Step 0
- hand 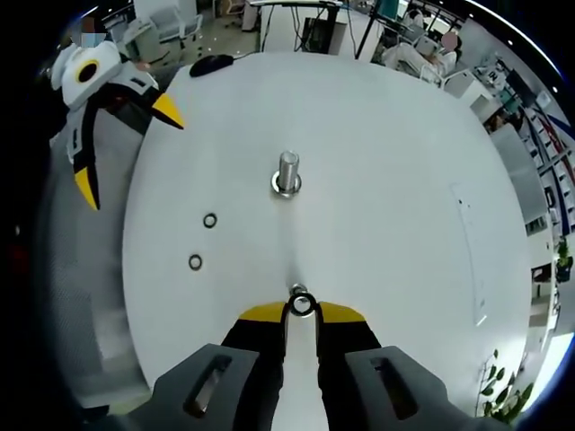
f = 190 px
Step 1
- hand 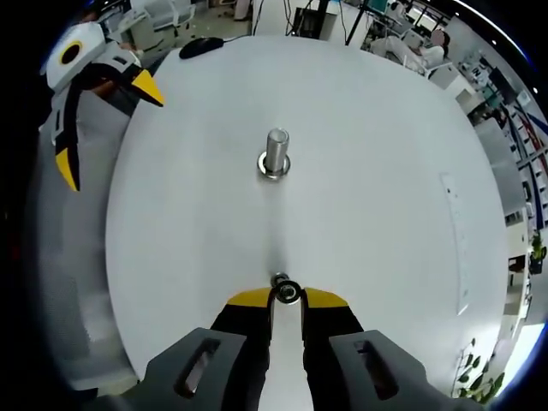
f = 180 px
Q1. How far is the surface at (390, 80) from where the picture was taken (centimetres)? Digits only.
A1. 31

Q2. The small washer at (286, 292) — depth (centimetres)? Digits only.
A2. 12

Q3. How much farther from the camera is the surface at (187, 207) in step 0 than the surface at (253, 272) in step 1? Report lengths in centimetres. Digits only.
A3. 4

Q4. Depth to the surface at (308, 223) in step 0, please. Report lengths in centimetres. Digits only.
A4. 22

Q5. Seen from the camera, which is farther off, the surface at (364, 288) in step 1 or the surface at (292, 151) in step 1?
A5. surface at (292, 151) in step 1

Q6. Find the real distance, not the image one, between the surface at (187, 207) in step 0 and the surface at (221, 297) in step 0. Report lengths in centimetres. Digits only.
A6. 12

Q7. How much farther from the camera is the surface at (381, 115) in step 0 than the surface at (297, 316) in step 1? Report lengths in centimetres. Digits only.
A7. 14

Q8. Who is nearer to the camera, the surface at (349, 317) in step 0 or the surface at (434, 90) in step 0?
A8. surface at (349, 317) in step 0

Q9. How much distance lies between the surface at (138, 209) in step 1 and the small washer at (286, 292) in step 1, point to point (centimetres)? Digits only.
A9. 20

